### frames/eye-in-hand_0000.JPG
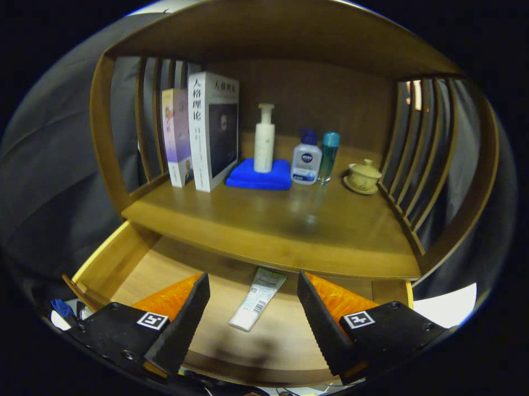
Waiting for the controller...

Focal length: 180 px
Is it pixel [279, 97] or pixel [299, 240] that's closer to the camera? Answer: I'd say pixel [299, 240].
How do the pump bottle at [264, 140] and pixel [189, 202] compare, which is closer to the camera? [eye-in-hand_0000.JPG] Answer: Pixel [189, 202] is in front.
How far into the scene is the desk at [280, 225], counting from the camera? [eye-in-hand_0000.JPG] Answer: Roughly 0.272m.
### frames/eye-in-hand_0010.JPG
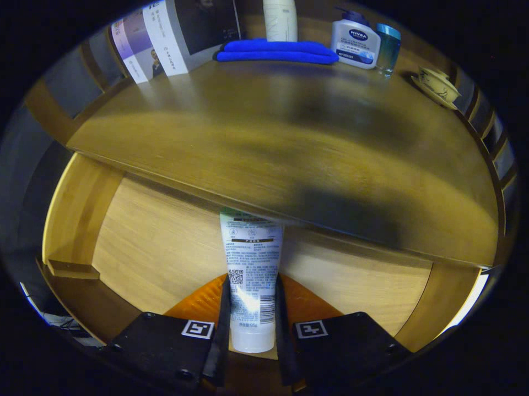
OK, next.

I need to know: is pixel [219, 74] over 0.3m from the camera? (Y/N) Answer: N.
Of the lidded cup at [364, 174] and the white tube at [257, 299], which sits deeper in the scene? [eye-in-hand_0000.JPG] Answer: It would be the lidded cup.
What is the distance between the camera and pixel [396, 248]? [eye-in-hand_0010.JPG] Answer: Maybe 0.062m.
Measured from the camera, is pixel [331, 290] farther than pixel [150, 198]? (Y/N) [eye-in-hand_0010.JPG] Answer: N.
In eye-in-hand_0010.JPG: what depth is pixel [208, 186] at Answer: 0.076m.
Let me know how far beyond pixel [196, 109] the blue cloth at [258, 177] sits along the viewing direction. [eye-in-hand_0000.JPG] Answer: I'd say 0.111m.
